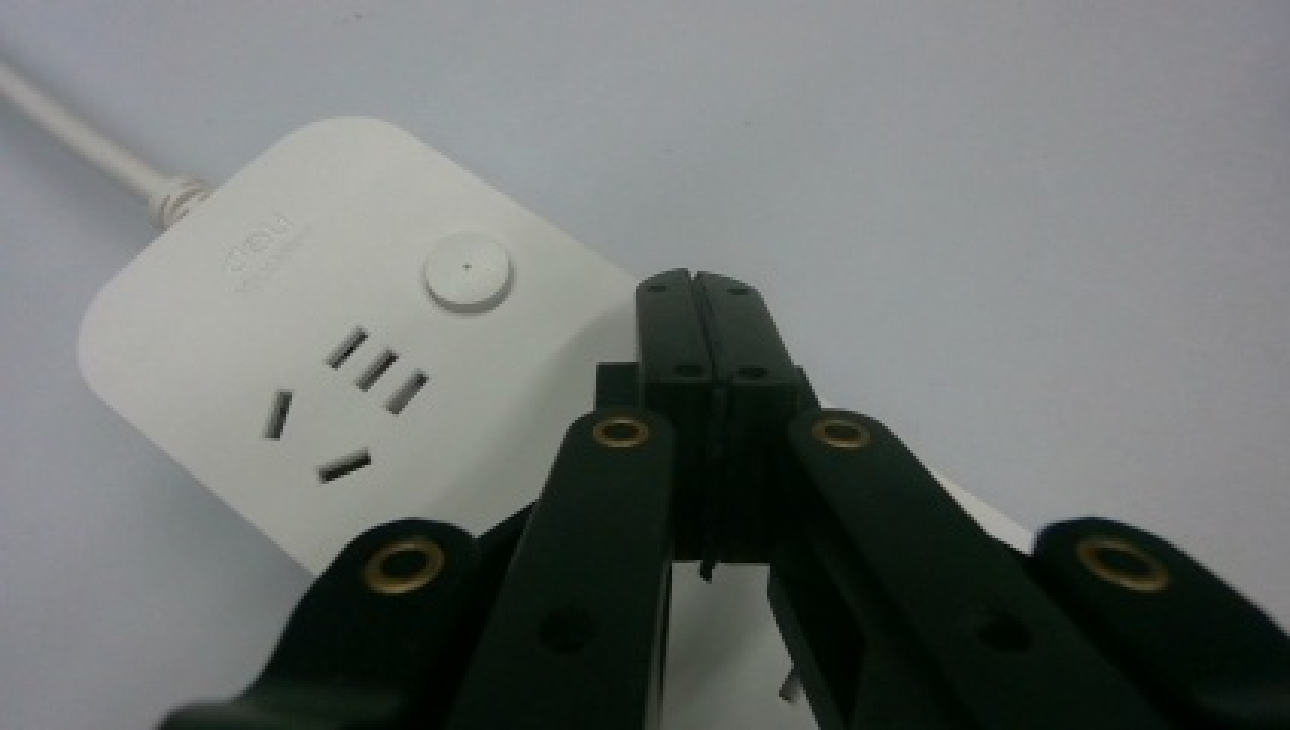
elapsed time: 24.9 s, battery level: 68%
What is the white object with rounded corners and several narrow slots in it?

It is a power strip.

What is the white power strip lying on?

A plain, pale surface.

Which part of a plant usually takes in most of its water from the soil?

The roots usually take in most of a plant's water from the soil.

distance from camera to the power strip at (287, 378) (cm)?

I'd estimate 10 cm.

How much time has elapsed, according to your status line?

The elapsed time is 24.9 s.

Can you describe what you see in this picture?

A black gripper with its jaws closed is held above a white power strip with a cord, which lies on a plain, pale surface.

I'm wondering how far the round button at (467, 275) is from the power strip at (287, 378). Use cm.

Roughly 3 cm in a straight line.

